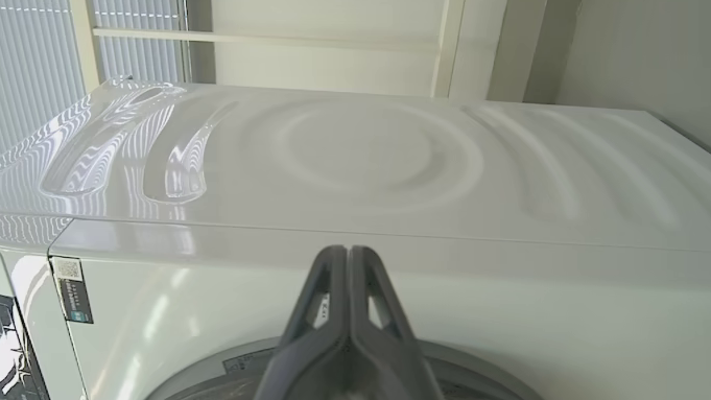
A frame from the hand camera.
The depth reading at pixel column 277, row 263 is thirty-seven centimetres.
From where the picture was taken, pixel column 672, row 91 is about sixty-five centimetres away.
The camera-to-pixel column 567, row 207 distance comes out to forty-five centimetres.
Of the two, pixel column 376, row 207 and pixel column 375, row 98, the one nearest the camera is pixel column 376, row 207.
